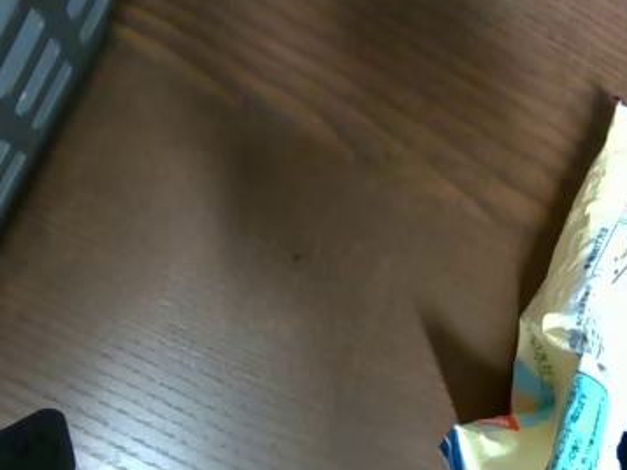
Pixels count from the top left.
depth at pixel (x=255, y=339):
26.3cm.
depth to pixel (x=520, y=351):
26.3cm.
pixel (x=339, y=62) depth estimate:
27.8cm.
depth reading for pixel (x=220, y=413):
25.9cm.
